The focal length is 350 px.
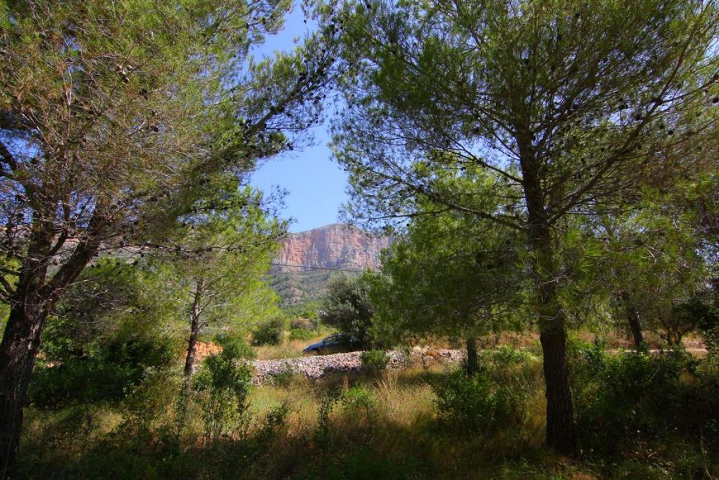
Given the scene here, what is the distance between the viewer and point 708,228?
2.74 m

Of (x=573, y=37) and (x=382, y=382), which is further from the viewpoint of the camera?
(x=382, y=382)

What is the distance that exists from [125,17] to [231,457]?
4562mm

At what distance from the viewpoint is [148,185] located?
10.9ft

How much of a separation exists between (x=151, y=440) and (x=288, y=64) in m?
5.43

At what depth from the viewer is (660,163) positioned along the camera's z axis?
342 centimetres

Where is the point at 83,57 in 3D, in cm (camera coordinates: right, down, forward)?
(-226, -149, 284)

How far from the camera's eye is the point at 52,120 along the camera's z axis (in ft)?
9.00

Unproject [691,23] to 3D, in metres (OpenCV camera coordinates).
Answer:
(2.92, -1.90, 3.04)

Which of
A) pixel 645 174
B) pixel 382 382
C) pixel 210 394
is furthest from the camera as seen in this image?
pixel 382 382

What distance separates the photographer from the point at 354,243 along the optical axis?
579 inches

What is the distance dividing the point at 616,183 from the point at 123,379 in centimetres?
944

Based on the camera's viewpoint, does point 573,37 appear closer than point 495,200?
Yes

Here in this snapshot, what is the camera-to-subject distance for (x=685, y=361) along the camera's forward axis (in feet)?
18.4

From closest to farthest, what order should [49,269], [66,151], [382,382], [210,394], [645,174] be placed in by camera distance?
[66,151] → [645,174] → [49,269] → [210,394] → [382,382]

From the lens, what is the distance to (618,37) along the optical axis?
3.19 metres

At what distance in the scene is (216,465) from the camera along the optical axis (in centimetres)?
396

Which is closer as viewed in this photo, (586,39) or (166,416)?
(586,39)

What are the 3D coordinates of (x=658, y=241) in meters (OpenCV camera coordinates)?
(2.20, 0.01, 2.56)

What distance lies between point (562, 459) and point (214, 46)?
6100 millimetres

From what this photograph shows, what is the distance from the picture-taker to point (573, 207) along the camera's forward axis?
3932 mm

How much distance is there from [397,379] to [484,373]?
286 cm

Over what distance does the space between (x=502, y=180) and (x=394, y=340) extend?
8.46 ft
